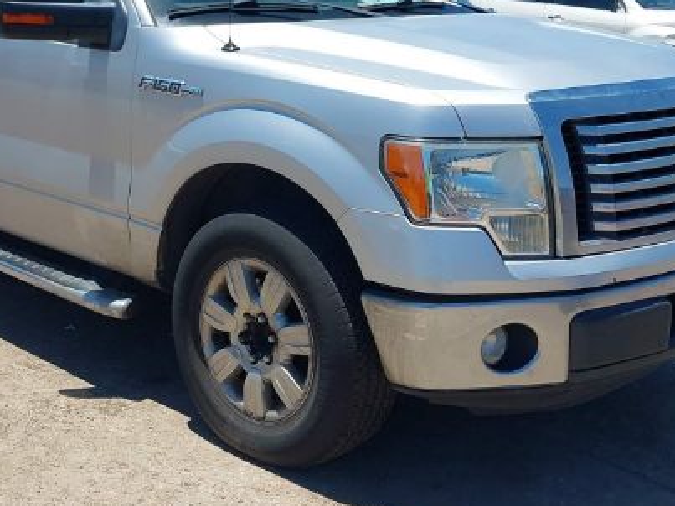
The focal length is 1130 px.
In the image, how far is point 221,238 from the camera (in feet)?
12.6

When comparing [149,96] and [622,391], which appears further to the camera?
[622,391]

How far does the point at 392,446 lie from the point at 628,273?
1190 mm

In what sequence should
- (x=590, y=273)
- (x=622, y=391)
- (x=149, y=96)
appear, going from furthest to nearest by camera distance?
1. (x=622, y=391)
2. (x=149, y=96)
3. (x=590, y=273)

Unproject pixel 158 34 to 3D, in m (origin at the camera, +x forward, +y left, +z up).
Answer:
(4.09, 0.66, 0.81)

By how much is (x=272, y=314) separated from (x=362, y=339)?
14.9 inches

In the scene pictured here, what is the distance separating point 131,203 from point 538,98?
63.8 inches

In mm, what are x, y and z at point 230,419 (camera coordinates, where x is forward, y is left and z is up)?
(4011, 377, -579)

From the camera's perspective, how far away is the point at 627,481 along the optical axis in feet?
13.3

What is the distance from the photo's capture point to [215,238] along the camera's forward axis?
388cm

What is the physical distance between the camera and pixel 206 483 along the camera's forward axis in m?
3.85

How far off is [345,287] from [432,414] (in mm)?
1184

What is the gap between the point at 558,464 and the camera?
13.6ft

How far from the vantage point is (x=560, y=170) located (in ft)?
11.2

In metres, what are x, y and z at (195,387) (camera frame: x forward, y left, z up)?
(4.13, 0.52, -0.48)

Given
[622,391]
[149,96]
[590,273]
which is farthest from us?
[622,391]

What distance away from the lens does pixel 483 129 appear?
337 centimetres

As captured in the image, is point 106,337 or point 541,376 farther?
point 106,337

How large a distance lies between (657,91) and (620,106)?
0.70 ft

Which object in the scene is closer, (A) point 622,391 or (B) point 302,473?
(B) point 302,473

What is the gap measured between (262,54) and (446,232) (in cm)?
98

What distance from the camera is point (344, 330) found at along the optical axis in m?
3.54

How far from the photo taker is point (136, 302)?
4.27 m
